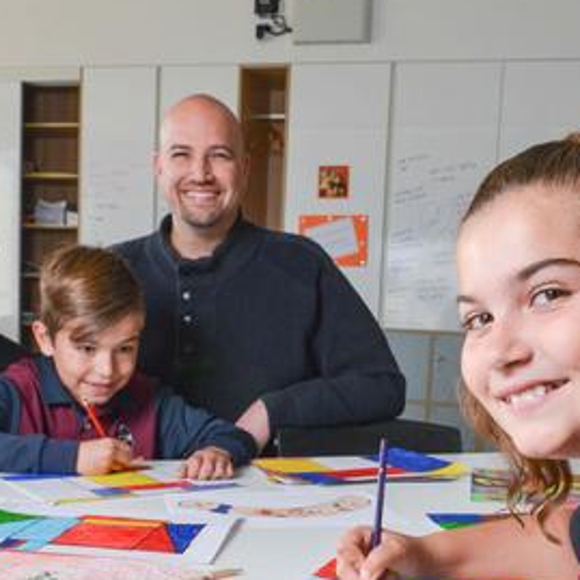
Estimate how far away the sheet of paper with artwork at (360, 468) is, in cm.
153.6
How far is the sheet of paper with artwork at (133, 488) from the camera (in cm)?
133.9
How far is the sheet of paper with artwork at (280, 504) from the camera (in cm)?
124.7
